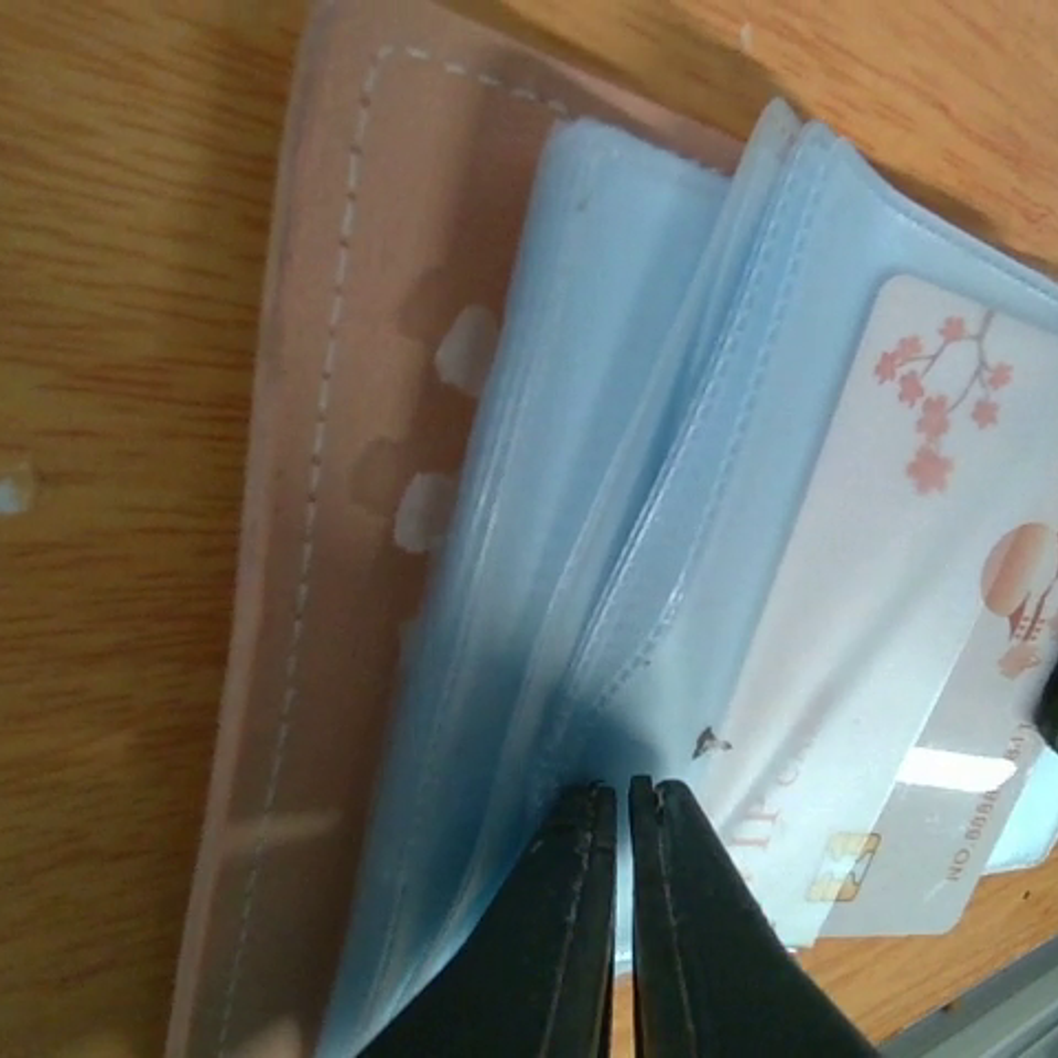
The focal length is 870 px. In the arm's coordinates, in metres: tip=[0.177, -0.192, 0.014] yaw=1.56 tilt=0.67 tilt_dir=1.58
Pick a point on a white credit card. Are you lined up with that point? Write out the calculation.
White credit card: pixel (957, 574)
Where the gripper would land if it went straight down: (624, 828)
Gap right in the picture ≈ 0.046 m
Gap up in the picture ≈ 0.020 m
Picture right, in the arm's axes = (cos(yaw), sin(yaw)) = (cos(1.56), sin(1.56)) = (0.011, 1.000)
Picture up, in the arm's axes = (-sin(yaw), cos(yaw)) = (-1.000, 0.011)
Move = gap right × picture right + gap up × picture up = 0.046 × (0.011, 1.000) + 0.020 × (-1.000, 0.011) = (-0.019, 0.046) m
New position = tip + move = (0.177, -0.192) + (-0.019, 0.046) = (0.158, -0.146) m
Length of the move = √((-0.019)² + 0.046²) = 0.050 m
Lined up (within 0.02 m)? 0.050 ≥ 0.02, so no
